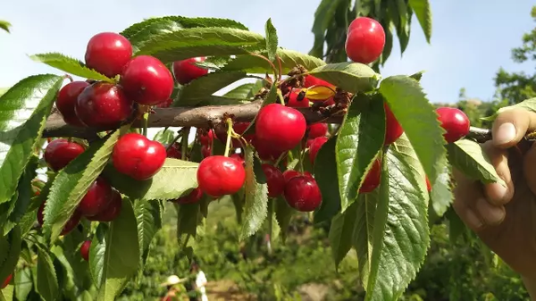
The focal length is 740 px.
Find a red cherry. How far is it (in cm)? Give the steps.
Location: (103, 105)
Edge pixels: (74, 106), (132, 104)
Span in pixels = √((132 − 74)² + (106 − 104)²) = 58 px
Actual span ≈ 2.4 cm
Depth = focal length × actual span / span in pixels = 740 × 2.4 / 58 = 30.6 cm
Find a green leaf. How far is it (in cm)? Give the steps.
Location: (201, 43)
Edge pixels: (135, 54), (263, 38)
Span in pixels = √((263 − 135)² + (54 − 38)²) = 129 px
Actual span ≈ 5.8 cm
Depth = focal length × actual span / span in pixels = 740 × 5.8 / 129 = 33.3 cm
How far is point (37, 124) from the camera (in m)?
0.297
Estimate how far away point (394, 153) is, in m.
0.331
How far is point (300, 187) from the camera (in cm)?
37.1
